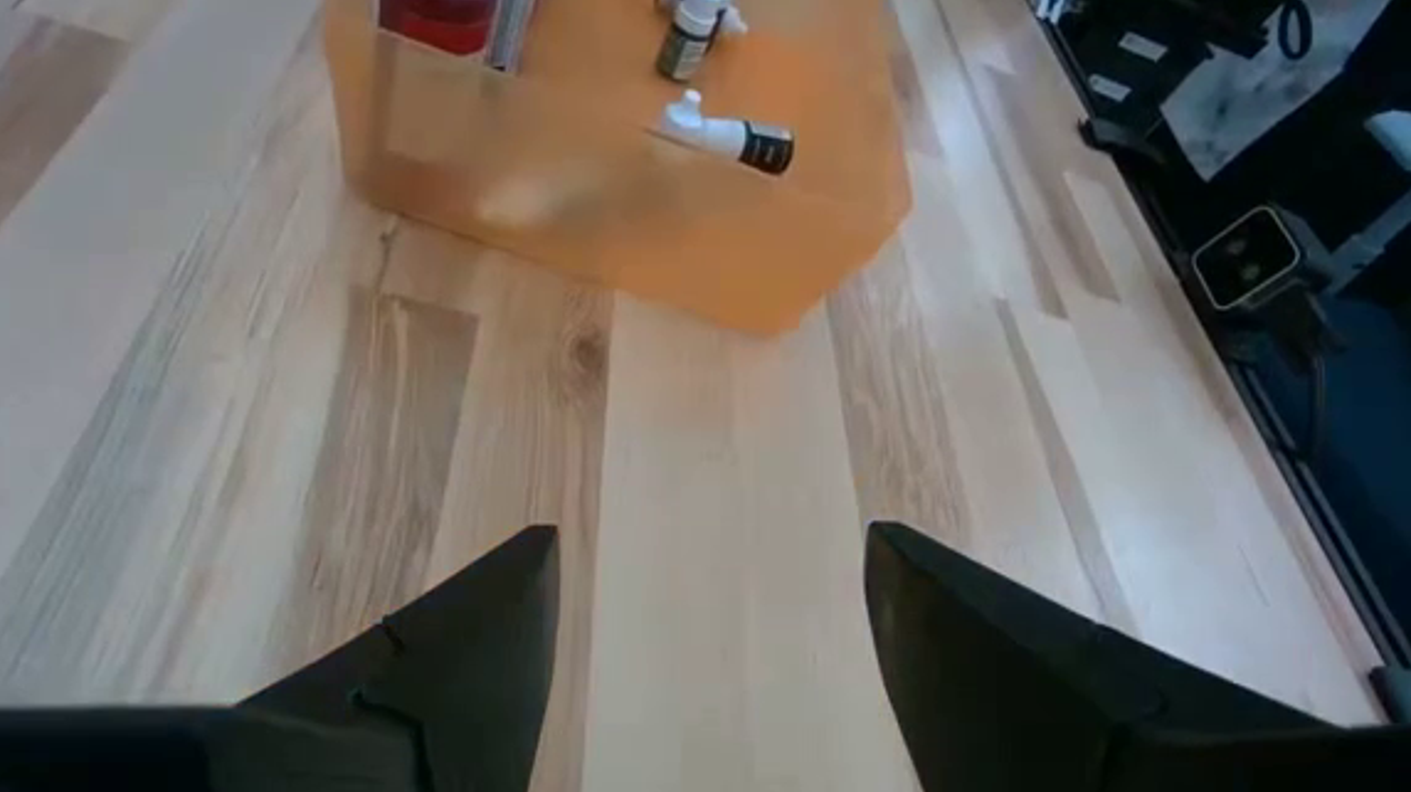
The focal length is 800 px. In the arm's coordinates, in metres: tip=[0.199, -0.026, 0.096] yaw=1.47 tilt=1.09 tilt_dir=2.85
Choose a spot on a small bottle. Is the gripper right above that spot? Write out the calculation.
Small bottle: pixel (682, 50)
Going straight down, the gripper lands at: (542, 785)
Gap right in the image ≈ 0.030 m
Gap up in the image ≈ 0.318 m
Image right, in the arm's axes = (cos(yaw), sin(yaw)) = (cos(1.47), sin(1.47)) = (0.101, 0.995)
Image up, in the arm's axes = (-sin(yaw), cos(yaw)) = (-0.995, 0.101)
Move = gap right * image right + gap up * image up = 0.030 * (0.101, 0.995) + 0.318 * (-0.995, 0.101) = (-0.313, 0.062) m
Target = tip + move = (0.199, -0.026) + (-0.313, 0.062) = (-0.114, 0.036) m
Length of the move = sqrt((-0.313)^2 + 0.062^2) = 0.319 m
Lined up (within 0.02 m)? 0.319 >= 0.02, so no
